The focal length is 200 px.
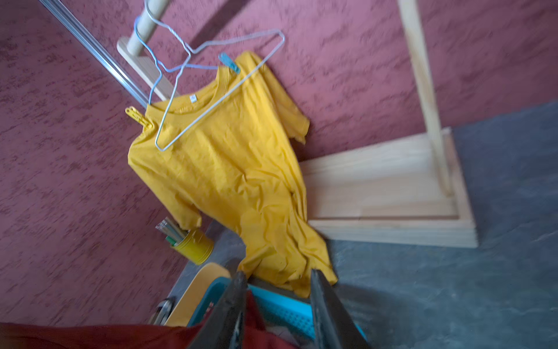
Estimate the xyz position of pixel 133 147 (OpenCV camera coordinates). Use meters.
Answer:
(-0.334, -0.050, 0.460)

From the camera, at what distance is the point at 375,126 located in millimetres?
552

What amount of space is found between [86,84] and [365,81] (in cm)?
90.9

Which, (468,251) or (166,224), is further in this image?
(166,224)

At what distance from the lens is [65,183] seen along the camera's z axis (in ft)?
1.97

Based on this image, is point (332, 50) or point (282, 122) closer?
point (332, 50)

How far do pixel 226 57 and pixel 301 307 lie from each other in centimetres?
50.5

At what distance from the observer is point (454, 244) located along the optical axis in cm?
32.8

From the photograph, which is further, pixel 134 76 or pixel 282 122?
pixel 134 76

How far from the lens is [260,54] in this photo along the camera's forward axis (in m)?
0.53

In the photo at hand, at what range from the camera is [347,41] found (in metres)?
0.44

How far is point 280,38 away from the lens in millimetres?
482

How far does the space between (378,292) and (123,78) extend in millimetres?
1022

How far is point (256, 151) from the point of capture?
56.8 centimetres

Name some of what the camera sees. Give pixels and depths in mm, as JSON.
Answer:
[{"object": "yellow pencil cup", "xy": [195, 244], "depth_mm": 681}]

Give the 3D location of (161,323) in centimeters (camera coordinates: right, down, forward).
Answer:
(-34.2, 42.8, 58.6)

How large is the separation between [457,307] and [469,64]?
1.388 feet

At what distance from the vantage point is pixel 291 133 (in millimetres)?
556
